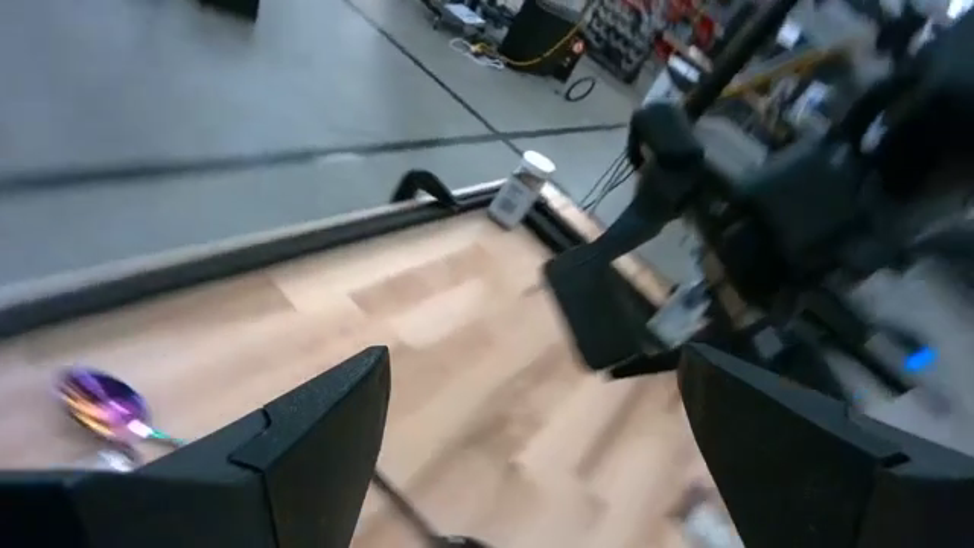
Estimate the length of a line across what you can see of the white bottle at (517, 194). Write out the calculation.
Actual size ~ 11.2 cm
Edge pixels: (498, 223), (544, 156)
Size in the image = sqrt((544 - 498)**2 + (223 - 156)**2) = 81 px
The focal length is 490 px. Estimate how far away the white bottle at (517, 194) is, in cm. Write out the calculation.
Depth = focal length * actual size / size in the image = 490 * 11.2 / 81 = 67.8 cm
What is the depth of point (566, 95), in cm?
485.4
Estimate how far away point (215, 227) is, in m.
1.590
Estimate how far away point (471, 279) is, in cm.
58.4
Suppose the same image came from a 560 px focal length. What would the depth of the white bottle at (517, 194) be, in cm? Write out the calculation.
Depth = focal length * actual size / size in the image = 560 * 11.2 / 81 = 77.4 cm
